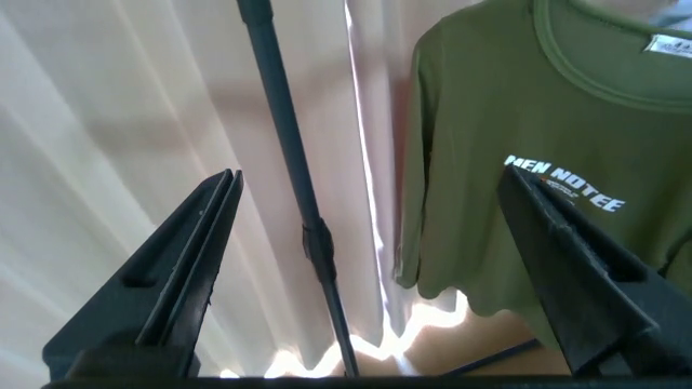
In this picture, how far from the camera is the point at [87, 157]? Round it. roughly 47cm
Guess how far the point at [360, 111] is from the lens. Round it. roughly 53cm
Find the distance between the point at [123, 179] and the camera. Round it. roughly 50cm
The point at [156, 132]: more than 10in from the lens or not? yes
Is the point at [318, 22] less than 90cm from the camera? yes
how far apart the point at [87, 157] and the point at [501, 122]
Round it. roughly 55cm
